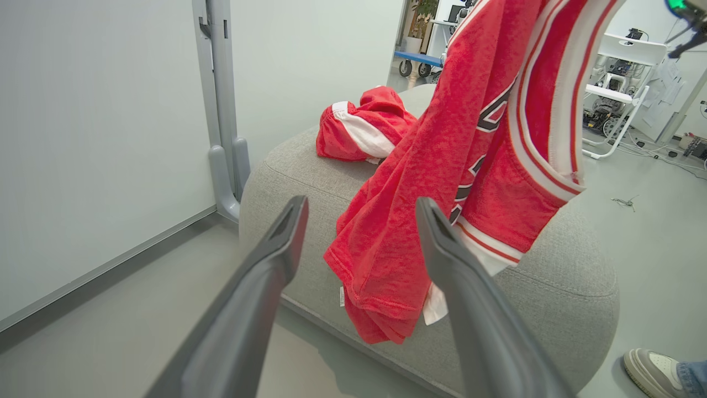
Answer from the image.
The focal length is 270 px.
Please tell me the depth of the metal post seen at column 220, row 111 as seen from the camera. A rough figure will do.
~59 cm
Point column 624, row 195 is further than point column 122, row 82 by how much? A rough figure will do.
~93 cm
depth from camera for point column 206, row 251
A rough figure will do.
~62 cm
Is it the case that point column 316, row 220 lies farther from the camera than point column 323, row 50? Return a boolean.
false
I'm wondering how far the metal post seen at column 220, row 111 is from point column 323, row 50. A rough figure will do.
~38 cm
how far point column 654, row 281 from point column 122, row 82
A rough figure will do.
~138 cm
